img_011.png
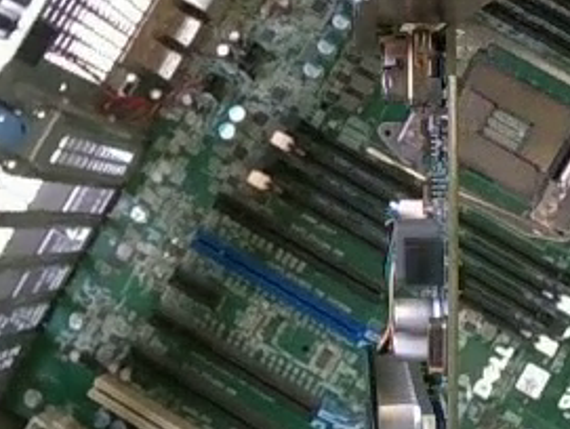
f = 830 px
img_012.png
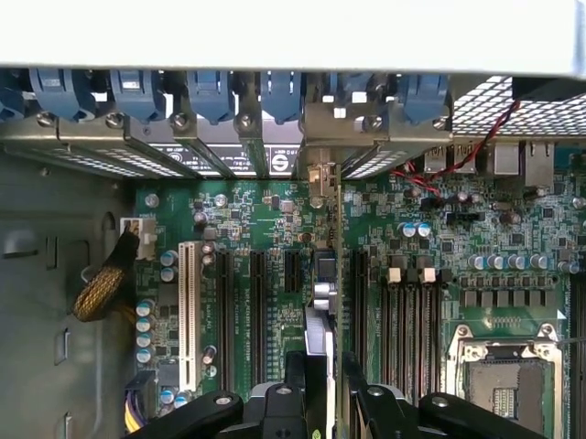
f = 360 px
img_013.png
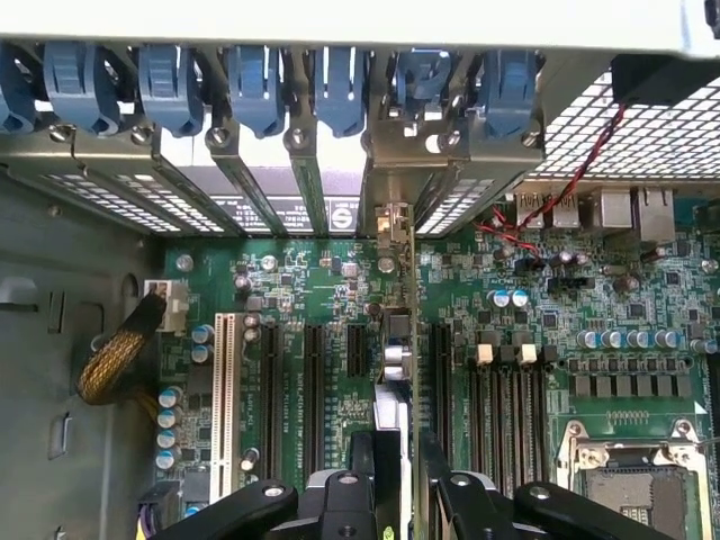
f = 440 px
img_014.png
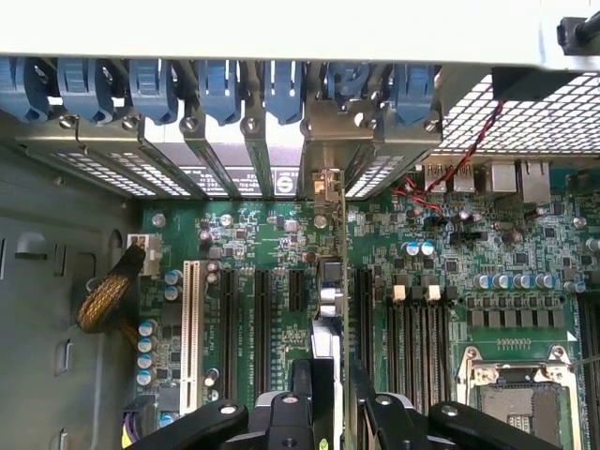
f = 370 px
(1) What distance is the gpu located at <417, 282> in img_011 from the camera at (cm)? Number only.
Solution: 14
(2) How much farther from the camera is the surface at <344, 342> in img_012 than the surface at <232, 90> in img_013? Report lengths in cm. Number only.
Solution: 12
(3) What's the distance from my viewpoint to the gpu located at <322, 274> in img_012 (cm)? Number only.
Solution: 14
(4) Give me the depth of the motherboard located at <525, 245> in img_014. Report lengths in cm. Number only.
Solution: 24
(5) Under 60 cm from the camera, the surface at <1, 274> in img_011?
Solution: yes
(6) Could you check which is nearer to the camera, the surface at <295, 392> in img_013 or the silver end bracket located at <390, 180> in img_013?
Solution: silver end bracket located at <390, 180> in img_013
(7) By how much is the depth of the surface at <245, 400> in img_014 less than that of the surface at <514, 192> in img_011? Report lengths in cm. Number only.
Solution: 16
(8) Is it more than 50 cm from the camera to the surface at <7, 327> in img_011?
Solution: no
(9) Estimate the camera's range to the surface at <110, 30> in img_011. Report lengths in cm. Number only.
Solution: 34
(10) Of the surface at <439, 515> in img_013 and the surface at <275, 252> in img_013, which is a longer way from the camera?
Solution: surface at <275, 252> in img_013
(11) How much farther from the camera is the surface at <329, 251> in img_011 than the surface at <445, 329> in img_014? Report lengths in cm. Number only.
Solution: 16
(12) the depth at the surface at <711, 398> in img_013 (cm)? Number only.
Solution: 22
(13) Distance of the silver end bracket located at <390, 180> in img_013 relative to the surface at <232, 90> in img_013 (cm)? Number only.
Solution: 5
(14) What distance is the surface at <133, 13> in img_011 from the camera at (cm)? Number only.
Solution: 35
